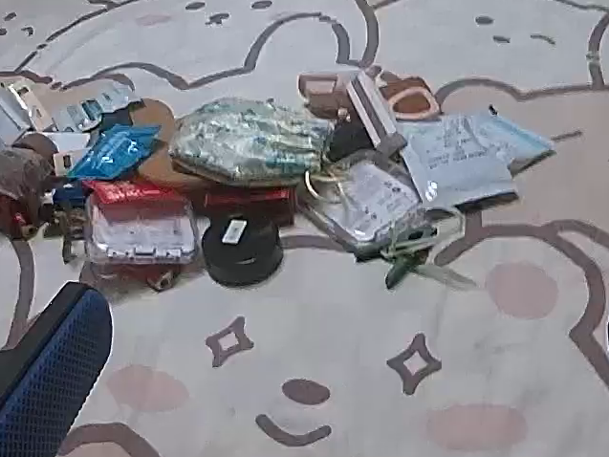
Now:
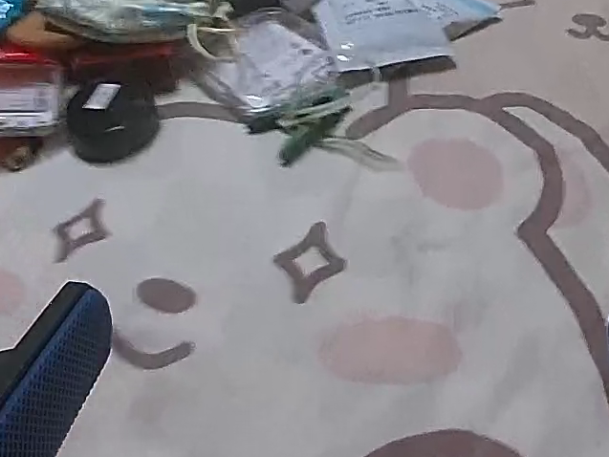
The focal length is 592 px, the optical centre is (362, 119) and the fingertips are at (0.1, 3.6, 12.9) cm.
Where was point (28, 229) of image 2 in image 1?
[182, 342]
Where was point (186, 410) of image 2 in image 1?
out of view
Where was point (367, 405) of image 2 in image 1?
out of view
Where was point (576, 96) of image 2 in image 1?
out of view
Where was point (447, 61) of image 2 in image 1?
[512, 195]
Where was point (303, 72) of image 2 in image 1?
[397, 209]
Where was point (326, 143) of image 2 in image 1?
[420, 269]
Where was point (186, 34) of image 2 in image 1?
[301, 180]
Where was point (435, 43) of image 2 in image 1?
[502, 180]
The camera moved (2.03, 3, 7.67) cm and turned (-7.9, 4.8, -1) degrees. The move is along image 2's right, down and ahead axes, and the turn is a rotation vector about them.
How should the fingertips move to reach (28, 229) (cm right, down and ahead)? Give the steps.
Same point in image 1: (182, 342)
Lens distortion: too large to triangulate
Depth by eye ≈ 22.9 cm
Right of the camera ≈ -14.8 cm
Down from the camera ≈ 4.9 cm
From the fingertips = (right, down, depth) − fingertips = (-14.8, 4.9, 22.9) − (0.1, 3.6, 12.9) = (-14.9, 1.3, 10.0) cm
Would closing now pinch that exact spot? no
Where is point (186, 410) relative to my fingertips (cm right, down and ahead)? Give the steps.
Same point in image 1: out of view, so can't triangulate
Depth by eye ≈ 17.5 cm
Right of the camera ≈ -5.9 cm
Down from the camera ≈ 9.8 cm
From the fingertips = (right, down, depth) − fingertips = (-5.9, 9.8, 17.5) − (0.1, 3.6, 12.9) = (-6.0, 6.2, 4.6) cm
Would closing now pinch that exact spot? no
